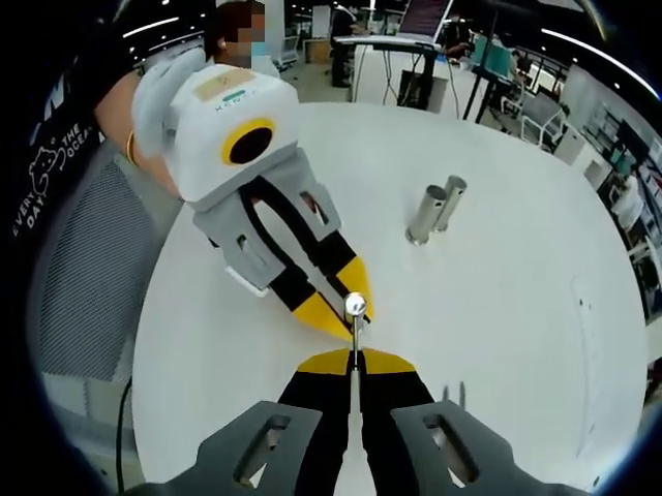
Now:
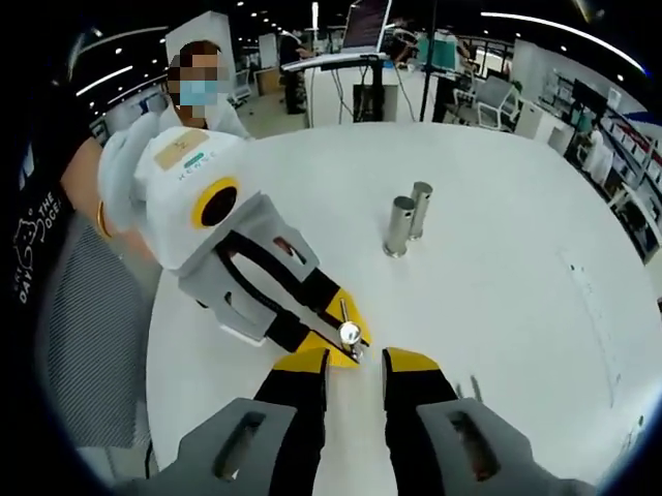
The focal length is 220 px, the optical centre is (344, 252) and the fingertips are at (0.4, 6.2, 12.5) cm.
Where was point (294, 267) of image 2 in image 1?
[314, 224]
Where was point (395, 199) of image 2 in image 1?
[428, 187]
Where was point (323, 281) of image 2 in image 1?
[340, 245]
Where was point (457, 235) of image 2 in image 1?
[480, 238]
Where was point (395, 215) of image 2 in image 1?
[425, 202]
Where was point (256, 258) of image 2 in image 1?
[278, 208]
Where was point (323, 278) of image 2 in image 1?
[341, 242]
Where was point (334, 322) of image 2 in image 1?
[342, 290]
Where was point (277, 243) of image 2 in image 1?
[303, 197]
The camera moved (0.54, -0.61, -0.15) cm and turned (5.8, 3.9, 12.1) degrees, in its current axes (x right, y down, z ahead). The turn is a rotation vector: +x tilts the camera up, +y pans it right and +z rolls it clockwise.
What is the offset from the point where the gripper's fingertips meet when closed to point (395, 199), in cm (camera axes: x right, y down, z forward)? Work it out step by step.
Match in image 1: (428, 187)
Lens distortion: small
Corrected for the turn = (428, 187) rotated by (-5.8, -3.9, -12.1) degrees = (397, 198)
Parallax in x = 397 - 395 = 2 px, too small to triangulate
Depth ~ 18.2 cm
Right of the camera ~ 4.4 cm
Down from the camera ~ -4.5 cm
Offset = (right, down, depth) - fingertips = (4.4, -4.5, 18.2) - (0.4, 6.2, 12.5) = (4.0, -10.7, 5.7) cm
Between the fingers? no
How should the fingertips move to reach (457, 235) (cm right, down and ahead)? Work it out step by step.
Match in image 1: (480, 238)
Lens distortion: too large to triangulate
Depth ~ 23.9 cm
Right of the camera ~ 13.6 cm
Down from the camera ~ -2.1 cm
Offset = (right, down, depth) - fingertips = (13.6, -2.1, 23.9) - (0.4, 6.2, 12.5) = (13.2, -8.3, 11.4) cm
Between the fingers? no
